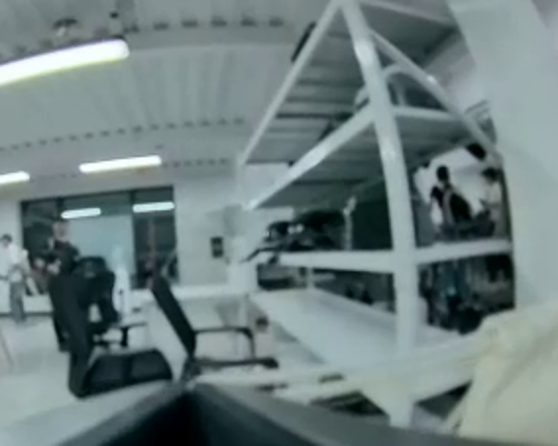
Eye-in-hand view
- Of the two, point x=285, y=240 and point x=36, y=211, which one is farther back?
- point x=36, y=211
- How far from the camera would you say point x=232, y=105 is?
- 12.0 ft
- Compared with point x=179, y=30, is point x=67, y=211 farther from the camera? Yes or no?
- yes
